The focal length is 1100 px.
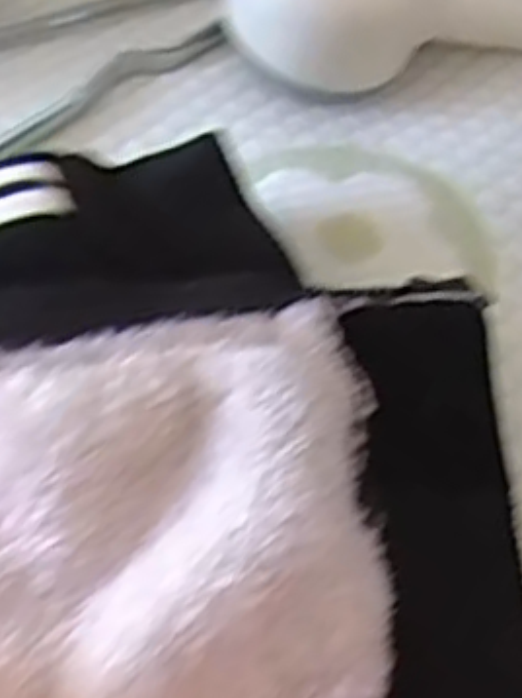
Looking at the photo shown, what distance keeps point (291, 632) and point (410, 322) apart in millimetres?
99

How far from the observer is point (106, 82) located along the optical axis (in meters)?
0.442

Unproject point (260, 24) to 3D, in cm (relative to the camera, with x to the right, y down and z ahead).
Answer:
(0.0, -12.3, 41.4)

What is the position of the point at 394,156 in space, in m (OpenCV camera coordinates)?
(0.051, -0.073, 0.412)

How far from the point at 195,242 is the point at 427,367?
77mm

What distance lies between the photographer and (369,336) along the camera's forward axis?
12.30 inches

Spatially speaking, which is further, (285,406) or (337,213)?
(337,213)

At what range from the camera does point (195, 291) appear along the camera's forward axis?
12.05 inches

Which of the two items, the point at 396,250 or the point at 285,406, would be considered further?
the point at 396,250

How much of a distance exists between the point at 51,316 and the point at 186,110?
0.160m

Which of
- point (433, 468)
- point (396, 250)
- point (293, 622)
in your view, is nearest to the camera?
point (293, 622)

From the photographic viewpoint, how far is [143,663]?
0.833ft

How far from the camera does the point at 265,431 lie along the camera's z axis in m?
0.268

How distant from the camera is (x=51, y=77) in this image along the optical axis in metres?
0.448

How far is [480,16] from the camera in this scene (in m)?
0.424

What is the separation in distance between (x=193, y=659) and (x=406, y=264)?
0.177 meters

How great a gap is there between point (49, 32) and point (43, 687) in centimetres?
29.7

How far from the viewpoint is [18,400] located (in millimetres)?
273

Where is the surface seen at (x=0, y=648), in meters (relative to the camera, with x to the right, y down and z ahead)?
(-0.061, 0.070, 0.268)

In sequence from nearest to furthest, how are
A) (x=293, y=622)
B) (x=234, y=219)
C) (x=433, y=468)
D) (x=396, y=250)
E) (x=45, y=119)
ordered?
(x=293, y=622), (x=433, y=468), (x=234, y=219), (x=396, y=250), (x=45, y=119)

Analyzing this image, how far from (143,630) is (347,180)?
20.6 centimetres

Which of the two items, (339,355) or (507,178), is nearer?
(339,355)

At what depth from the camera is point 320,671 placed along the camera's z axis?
268 mm
